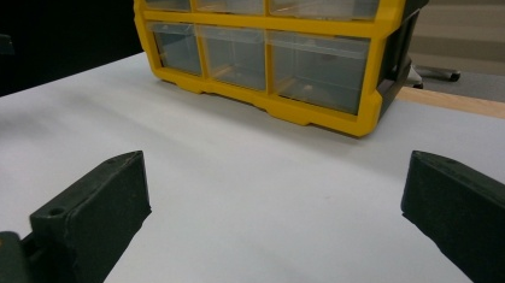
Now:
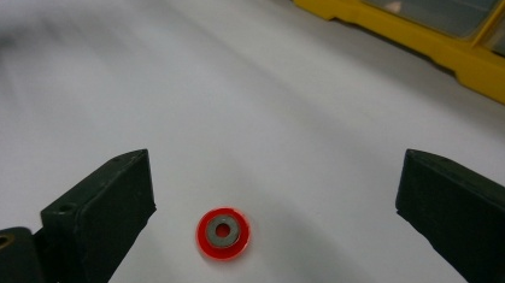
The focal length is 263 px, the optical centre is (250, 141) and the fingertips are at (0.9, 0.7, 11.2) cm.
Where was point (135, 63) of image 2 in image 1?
[58, 139]
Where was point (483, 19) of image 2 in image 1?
[264, 78]
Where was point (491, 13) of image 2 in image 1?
[265, 73]
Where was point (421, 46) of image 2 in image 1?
[246, 98]
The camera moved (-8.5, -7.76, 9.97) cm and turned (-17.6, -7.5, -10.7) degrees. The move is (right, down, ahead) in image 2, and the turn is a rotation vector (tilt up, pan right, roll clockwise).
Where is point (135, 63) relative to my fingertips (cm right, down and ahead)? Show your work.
In image 1: (58, 139)
Lens distortion: small
With the camera's turn undone = (58, 139) rotated by (17.6, 7.5, 10.7) degrees = (106, 26)
Shift in y = 26 - 63 = -37 px
Pixels from centre = 26 - 141 = -115 px
Depth = (focal length × move down - pixels from centre × move ahead) / shift = (263 × (-7.76) - (-115) × 9.97) / (-37) = (-2040.88 - (-1146.55)) / (-37) = -894.33 / (-37) = 24.2 cm
Right of the camera ≈ -10.6 cm
Down from the camera ≈ -7.3 cm
From the fingertips = (right, down, depth) - fingertips = (-10.6, -7.3, 24.2) - (0.9, 0.7, 11.2) = (-11.5, -8.0, 13.0) cm
Between the fingers? no
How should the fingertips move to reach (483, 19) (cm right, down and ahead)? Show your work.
In image 1: (264, 78)
Lens distortion: small
With the camera's turn undone = (264, 78) rotated by (17.6, 7.5, 10.7) degrees = (325, -11)
Shift in x = 325 - 483 = -158 px
Pixels from centre = 325 - 250 = 75 px
Depth = (focal length × move right - pixels from centre × move ahead) / shift = (263 × (-8.5) - 75 × 9.97) / (-158) = (-2235.5 - 747.75) / (-158) = -2983.25 / (-158) = 18.9 cm
Right of the camera ≈ 16.9 cm
Down from the camera ≈ -8.8 cm
From the fingertips = (right, down, depth) - fingertips = (16.9, -8.8, 18.9) - (0.9, 0.7, 11.2) = (16.0, -9.5, 7.7) cm
Between the fingers? no
